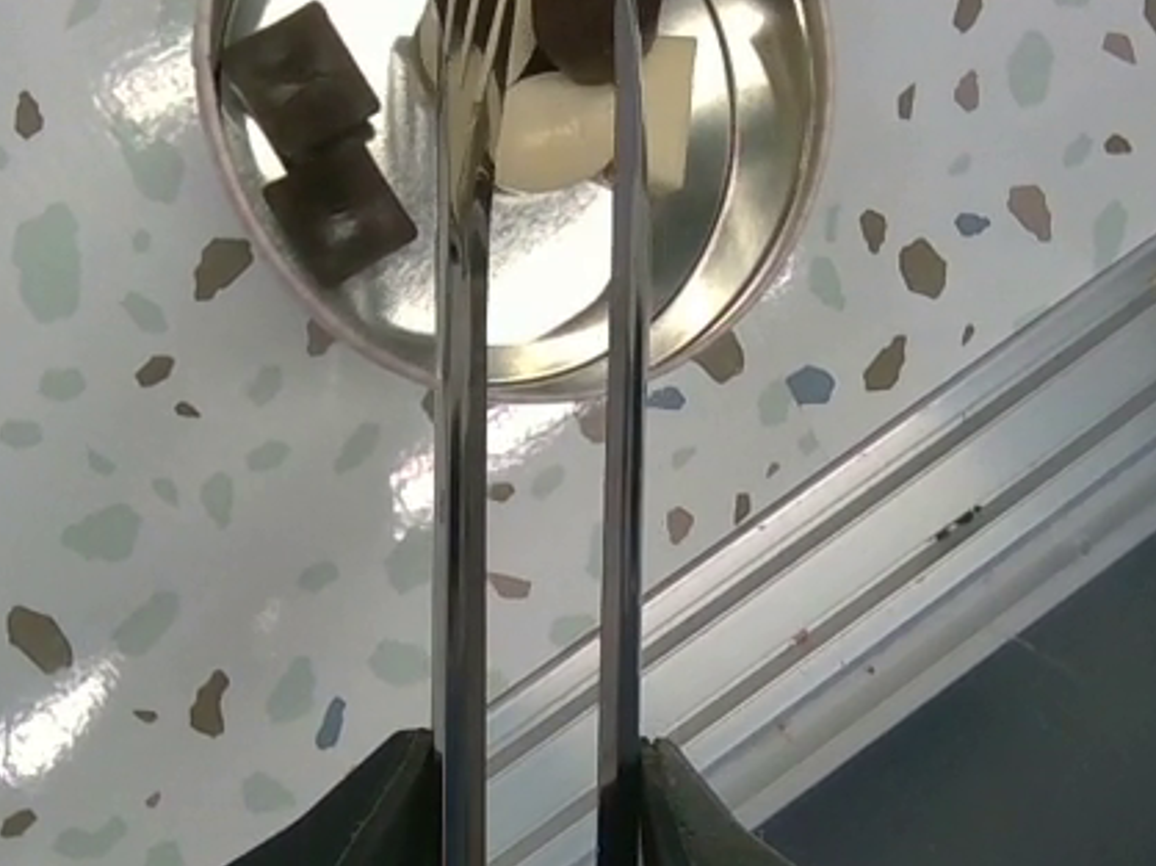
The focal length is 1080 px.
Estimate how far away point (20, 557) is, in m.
0.278
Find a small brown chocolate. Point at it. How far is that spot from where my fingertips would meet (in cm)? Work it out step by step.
Where the fingertips would meet: at (533, 754), depth ≈ 14.8 cm
Small brown chocolate: at (294, 76), depth ≈ 24.2 cm
Forward = object depth − fingertip depth = 24.2 − 14.8 = 9.4 cm
Right of the fingertips ≈ -5.9 cm
Down from the fingertips ≈ -13.7 cm
Distance = √(forward² + right² + down²) = √(9.4² + (-5.9)² + (-13.7)²) = 17.6 cm
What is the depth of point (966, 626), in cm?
35.8
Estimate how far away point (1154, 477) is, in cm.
36.5
